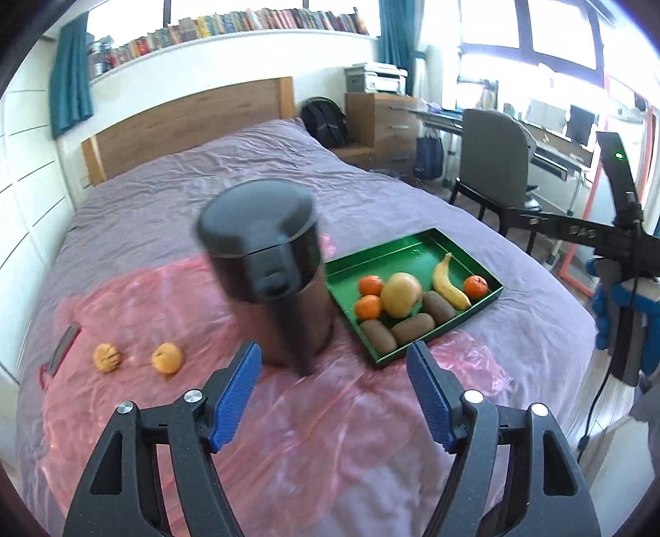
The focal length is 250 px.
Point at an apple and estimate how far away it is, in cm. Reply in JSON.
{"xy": [400, 293], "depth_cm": 38.0}
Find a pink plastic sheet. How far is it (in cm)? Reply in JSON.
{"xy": [314, 434], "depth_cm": 27.0}
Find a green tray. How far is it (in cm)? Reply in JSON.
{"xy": [417, 244], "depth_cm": 54.7}
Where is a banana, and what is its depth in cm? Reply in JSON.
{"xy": [442, 281], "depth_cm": 42.2}
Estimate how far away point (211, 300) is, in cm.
42.8
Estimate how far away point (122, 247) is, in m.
0.603
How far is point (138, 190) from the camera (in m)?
0.968
